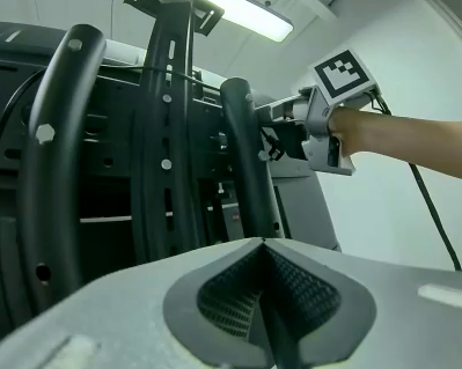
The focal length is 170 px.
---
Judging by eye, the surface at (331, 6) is 35 inches from the camera.
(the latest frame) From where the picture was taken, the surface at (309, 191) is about 20 inches away.
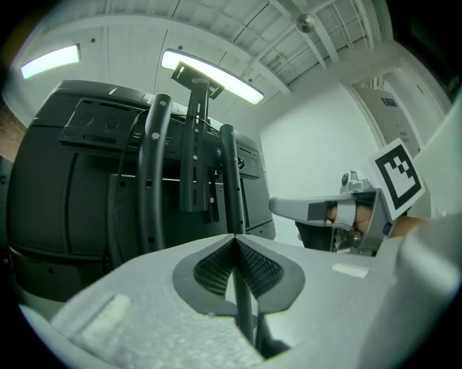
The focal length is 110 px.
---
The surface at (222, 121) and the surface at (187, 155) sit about 82 inches from each other.
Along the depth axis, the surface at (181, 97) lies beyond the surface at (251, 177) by 35 inches.
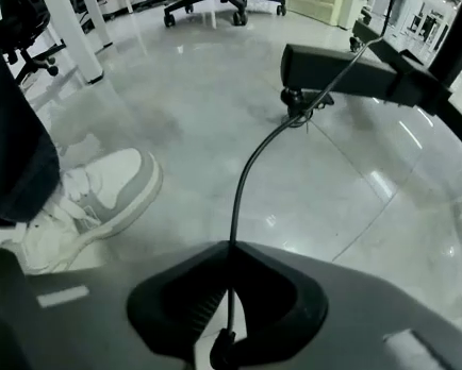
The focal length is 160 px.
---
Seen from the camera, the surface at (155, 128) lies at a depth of 10 inches.
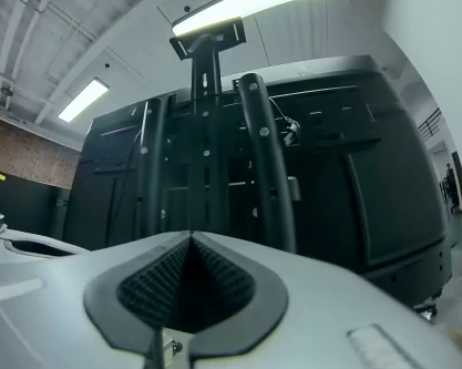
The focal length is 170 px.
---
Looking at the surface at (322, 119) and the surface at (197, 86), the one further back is the surface at (197, 86).
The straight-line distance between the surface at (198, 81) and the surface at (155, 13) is 55 inches.
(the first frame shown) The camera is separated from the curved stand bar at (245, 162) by 9 inches.
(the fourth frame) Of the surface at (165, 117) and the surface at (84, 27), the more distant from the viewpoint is the surface at (84, 27).
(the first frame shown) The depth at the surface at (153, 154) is 7 inches.
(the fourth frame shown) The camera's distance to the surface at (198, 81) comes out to 13 inches.
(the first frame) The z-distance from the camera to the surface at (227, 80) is 9 inches.
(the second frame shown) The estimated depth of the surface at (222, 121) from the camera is 78 inches.
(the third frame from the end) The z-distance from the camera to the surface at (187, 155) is 10 inches.
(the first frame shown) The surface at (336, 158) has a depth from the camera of 8 inches.
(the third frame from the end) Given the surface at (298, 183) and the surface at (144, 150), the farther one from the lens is the surface at (298, 183).
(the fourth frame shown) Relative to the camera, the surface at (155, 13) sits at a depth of 34 inches.
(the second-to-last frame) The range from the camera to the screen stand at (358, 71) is 6 inches.
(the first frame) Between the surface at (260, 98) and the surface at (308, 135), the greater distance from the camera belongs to the surface at (260, 98).
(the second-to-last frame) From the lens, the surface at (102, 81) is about 13 inches away.
